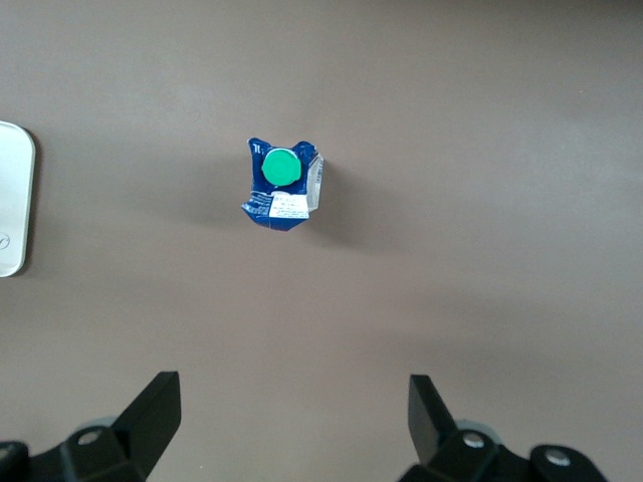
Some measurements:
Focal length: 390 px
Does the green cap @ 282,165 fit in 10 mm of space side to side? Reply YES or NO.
NO
